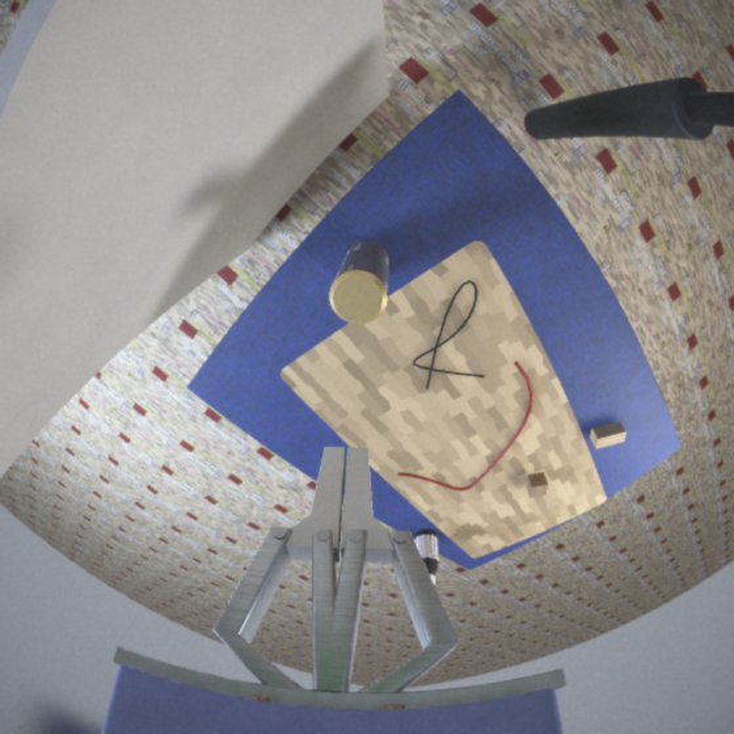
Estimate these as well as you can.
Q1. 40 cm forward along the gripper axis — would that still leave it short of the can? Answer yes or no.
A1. no

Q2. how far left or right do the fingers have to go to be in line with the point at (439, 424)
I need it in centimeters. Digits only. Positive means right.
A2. +11.9

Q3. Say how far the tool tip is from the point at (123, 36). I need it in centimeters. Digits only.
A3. 22.2

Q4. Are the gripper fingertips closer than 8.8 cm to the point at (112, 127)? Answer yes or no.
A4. no

